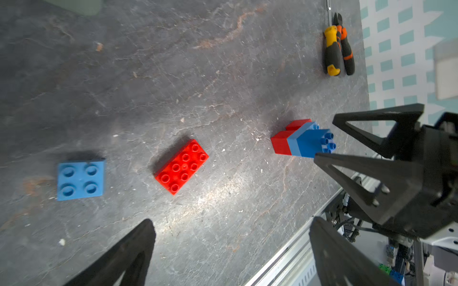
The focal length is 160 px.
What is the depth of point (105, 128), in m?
0.175
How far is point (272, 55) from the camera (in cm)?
31.0
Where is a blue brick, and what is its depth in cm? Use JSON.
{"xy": [80, 176], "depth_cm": 15.0}
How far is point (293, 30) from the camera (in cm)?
34.2
